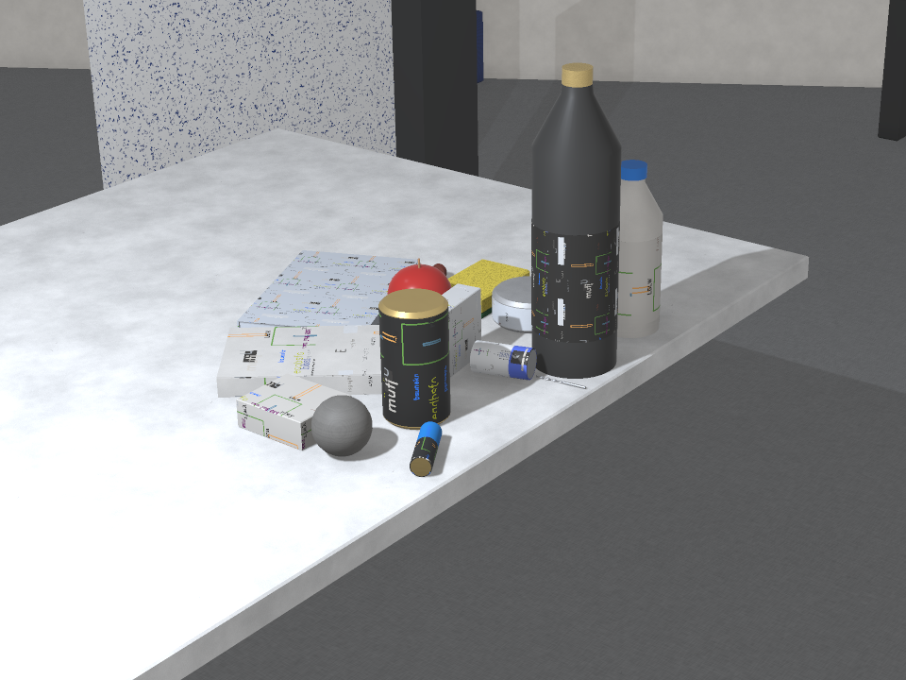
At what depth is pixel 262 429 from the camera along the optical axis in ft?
5.319

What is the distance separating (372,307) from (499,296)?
0.471 feet

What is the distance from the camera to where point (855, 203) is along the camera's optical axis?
13.235 ft

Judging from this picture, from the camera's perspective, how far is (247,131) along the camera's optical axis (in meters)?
3.334

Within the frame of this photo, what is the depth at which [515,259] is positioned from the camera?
202.7cm

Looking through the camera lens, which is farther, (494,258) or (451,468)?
(494,258)

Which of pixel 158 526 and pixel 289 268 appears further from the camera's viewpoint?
pixel 289 268

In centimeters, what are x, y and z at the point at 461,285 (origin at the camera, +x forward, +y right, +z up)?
(176.2, 0.8, 5.6)

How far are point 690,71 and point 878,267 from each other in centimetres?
146.9

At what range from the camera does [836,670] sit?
2343mm

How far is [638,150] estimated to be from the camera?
14.526 ft

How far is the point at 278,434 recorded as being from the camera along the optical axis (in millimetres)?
1609

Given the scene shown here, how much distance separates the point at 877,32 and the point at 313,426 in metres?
3.670

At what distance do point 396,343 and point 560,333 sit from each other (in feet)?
0.649

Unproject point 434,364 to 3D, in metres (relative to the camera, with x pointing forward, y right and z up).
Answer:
(1.605, -0.017, -0.023)

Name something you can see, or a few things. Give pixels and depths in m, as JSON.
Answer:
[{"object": "battery", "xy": [503, 360], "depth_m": 1.715}, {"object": "box", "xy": [283, 410], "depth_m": 1.607}]

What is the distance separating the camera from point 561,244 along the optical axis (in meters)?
1.670

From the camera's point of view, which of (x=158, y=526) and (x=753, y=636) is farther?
(x=753, y=636)
